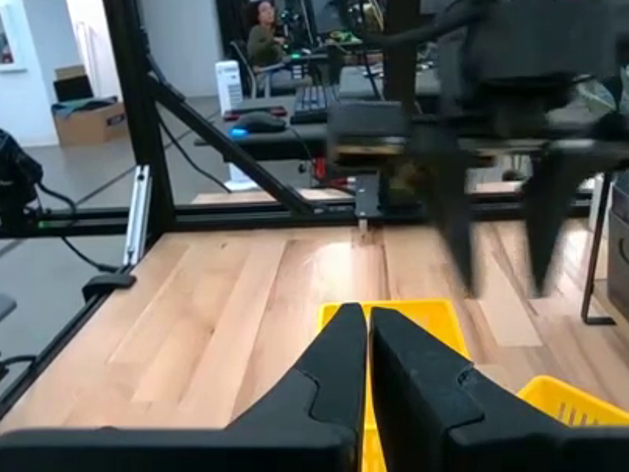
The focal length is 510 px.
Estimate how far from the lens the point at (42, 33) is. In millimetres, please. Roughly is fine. around 4425 mm
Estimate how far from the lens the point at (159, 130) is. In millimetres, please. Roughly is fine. around 730 mm
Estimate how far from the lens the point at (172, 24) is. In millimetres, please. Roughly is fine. around 4381 mm
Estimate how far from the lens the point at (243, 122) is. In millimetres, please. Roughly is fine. around 1126 mm
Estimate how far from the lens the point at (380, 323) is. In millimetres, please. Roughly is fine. around 94 mm
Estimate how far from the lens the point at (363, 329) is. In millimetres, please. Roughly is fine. around 90 mm
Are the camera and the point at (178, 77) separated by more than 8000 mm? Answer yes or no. no
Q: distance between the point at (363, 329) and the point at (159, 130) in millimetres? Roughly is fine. around 701 mm
